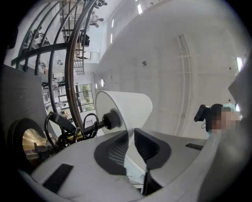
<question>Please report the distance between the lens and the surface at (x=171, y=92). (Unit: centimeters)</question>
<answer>173.4 cm.</answer>
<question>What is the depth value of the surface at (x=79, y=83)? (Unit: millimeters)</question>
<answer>4544 mm.</answer>
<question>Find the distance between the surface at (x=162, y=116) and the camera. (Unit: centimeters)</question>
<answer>215.9 cm.</answer>
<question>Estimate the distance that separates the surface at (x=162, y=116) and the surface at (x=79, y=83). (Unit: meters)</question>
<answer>6.847 m.</answer>
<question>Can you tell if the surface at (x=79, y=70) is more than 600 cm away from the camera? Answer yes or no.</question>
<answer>No.</answer>
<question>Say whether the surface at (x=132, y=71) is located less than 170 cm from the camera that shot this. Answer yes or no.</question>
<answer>No.</answer>
